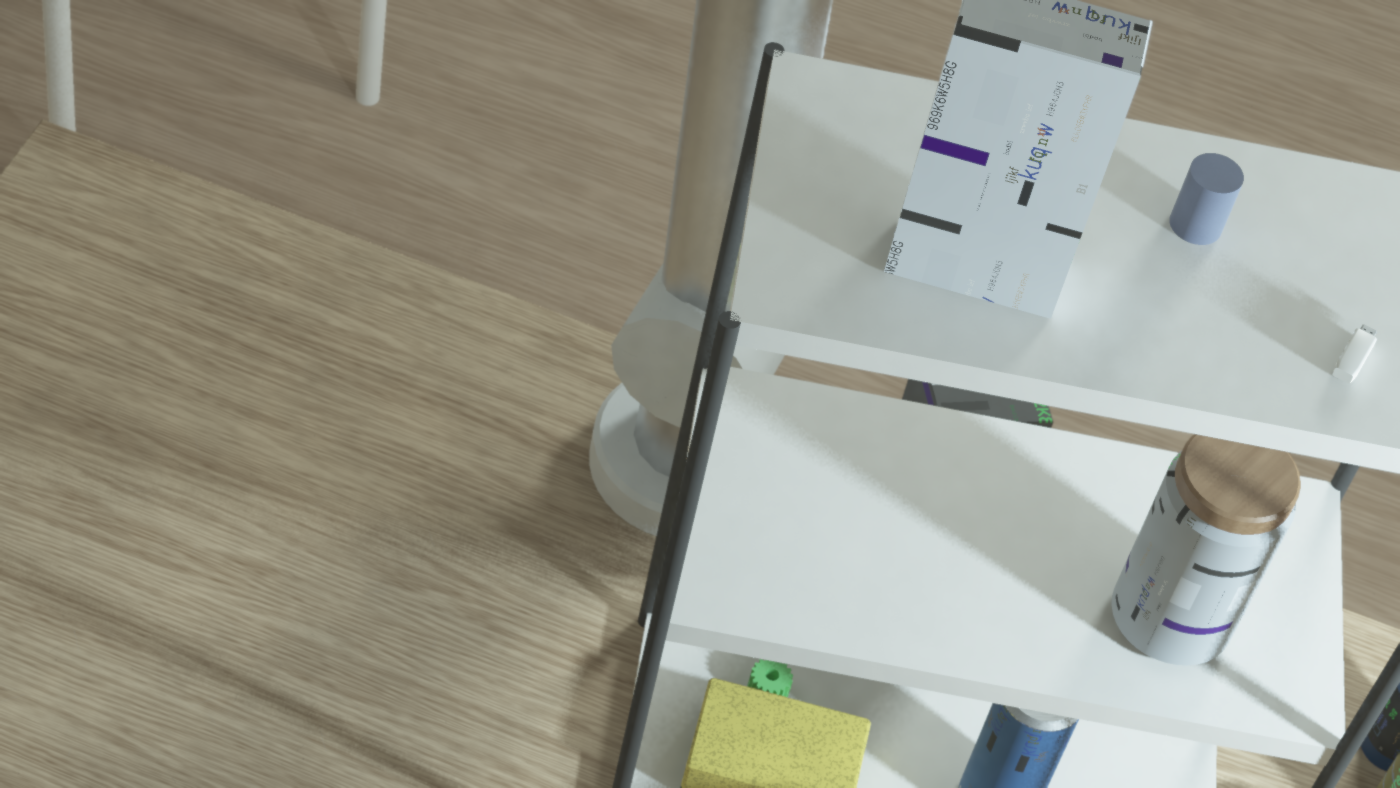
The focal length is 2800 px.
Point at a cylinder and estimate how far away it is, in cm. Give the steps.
Location: (1206, 198)
Edge pixels: (1188, 241), (1224, 156)
Span in pixels = √((1224 − 1188)² + (241 − 156)²) = 92 px
Real span ≈ 4.7 cm
Depth = focal length × real span ÷ span in pixels = 2800 × 4.7 ÷ 92 = 143.0 cm
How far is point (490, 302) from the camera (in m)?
2.057
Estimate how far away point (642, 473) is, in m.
1.935
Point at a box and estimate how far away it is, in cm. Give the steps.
Location: (1017, 148)
Edge pixels: (928, 120), (1104, 171)
Span in pixels = √((1104 − 928)² + (171 − 120)²) = 183 px
Real span ≈ 8.5 cm
Depth = focal length × real span ÷ span in pixels = 2800 × 8.5 ÷ 183 = 130.1 cm
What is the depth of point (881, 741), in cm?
184.6
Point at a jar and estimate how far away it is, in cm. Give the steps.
Location: (1205, 548)
Edge pixels: (1145, 521), (1264, 574)
Span in pixels = √((1264 − 1145)² + (574 − 521)²) = 130 px
Real span ≈ 7.0 cm
Depth = focal length × real span ÷ span in pixels = 2800 × 7.0 ÷ 130 = 150.8 cm
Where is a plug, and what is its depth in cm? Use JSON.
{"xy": [1355, 354], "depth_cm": 139.3}
